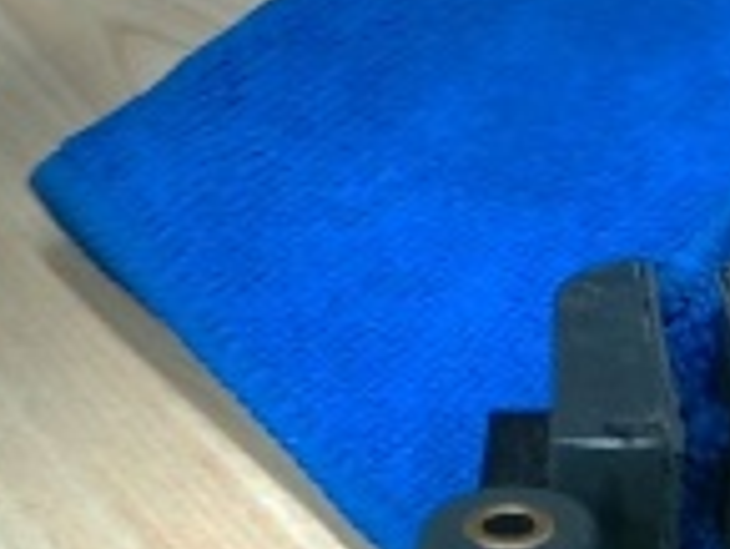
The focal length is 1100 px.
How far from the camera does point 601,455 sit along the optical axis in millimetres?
73

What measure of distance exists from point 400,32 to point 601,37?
35 millimetres

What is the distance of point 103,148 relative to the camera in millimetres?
187

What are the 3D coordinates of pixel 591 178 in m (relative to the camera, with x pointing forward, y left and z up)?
(0.165, -0.035, 0.015)

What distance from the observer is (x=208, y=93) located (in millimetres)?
191

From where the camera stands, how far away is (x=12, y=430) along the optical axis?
16.8 cm

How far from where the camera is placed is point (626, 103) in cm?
17.2

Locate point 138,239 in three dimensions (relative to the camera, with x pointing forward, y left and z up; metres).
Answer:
(0.176, 0.033, 0.005)

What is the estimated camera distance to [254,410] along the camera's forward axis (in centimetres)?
15.4

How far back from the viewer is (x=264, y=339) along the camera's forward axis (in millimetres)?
159

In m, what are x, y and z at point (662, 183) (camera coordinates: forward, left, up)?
(0.161, -0.045, 0.014)

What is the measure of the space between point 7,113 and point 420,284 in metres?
0.089

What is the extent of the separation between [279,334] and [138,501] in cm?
2.9

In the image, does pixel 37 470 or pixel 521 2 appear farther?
pixel 521 2

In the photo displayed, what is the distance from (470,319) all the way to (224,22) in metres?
0.087

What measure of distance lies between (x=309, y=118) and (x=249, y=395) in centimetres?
5.1

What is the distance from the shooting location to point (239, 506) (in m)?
0.151

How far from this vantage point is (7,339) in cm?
17.8
